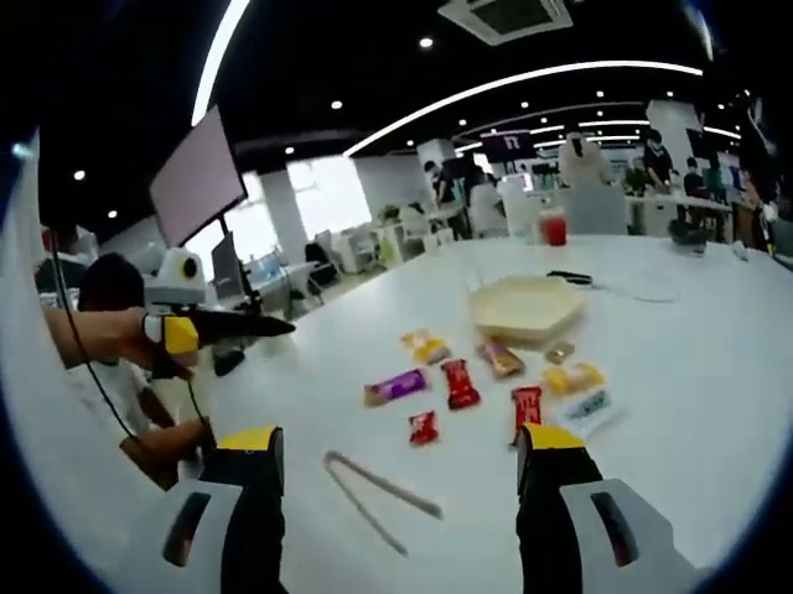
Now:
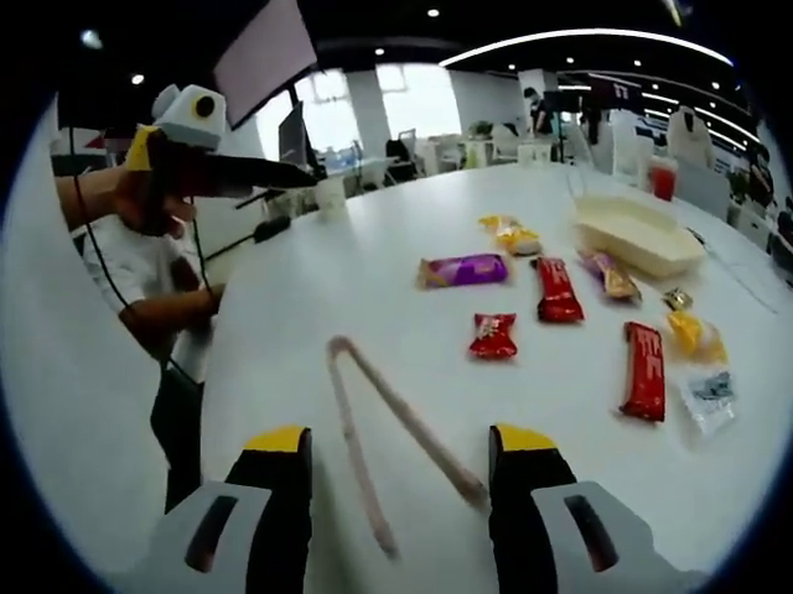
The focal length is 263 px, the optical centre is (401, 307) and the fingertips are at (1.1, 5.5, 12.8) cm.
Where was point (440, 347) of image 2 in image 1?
[392, 443]
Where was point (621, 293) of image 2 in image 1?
[507, 371]
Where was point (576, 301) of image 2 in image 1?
[474, 389]
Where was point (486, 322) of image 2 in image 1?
[416, 420]
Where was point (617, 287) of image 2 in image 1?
[504, 368]
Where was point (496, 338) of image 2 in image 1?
[424, 429]
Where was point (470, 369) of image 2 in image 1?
[413, 451]
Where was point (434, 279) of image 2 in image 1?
[377, 398]
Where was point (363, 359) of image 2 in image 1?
[350, 461]
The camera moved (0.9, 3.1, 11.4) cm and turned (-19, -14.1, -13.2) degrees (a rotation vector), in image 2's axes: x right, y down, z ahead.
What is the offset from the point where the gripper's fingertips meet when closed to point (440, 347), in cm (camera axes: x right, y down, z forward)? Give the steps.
In image 1: (392, 443)
Lens distortion: small
Without the rotation = (392, 443) rotated by (19, 14.1, 13.2) degrees = (436, 349)
Parallax in x = 436 - 440 = -4 px, too small to triangulate
Depth by eye ~ 17.5 cm
Right of the camera = (x - centre x) * depth / focal length = (440 - 401) * 17.5 / 263 = 2.6 cm
Down from the camera = (y - centre y) * depth / focal length = (347 - 307) * 17.5 / 263 = 2.7 cm
Offset = (right, down, depth) - fingertips = (2.6, 2.7, 17.5) - (1.1, 5.5, 12.8) = (1.5, -2.8, 4.7) cm
Between the fingers? no
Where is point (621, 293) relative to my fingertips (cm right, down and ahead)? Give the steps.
In image 1: (507, 371)
Lens distortion: too large to triangulate
Depth by eye ~ 16.1 cm
Right of the camera ~ 18.2 cm
Down from the camera ~ -1.1 cm
Offset = (right, down, depth) - fingertips = (18.2, -1.1, 16.1) - (1.1, 5.5, 12.8) = (17.1, -6.6, 3.3) cm
Between the fingers? no
